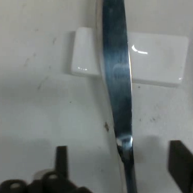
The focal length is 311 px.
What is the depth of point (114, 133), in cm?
22.4
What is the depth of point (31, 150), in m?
0.234
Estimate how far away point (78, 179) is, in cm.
23.0
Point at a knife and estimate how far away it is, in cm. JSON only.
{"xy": [117, 75], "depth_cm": 20.6}
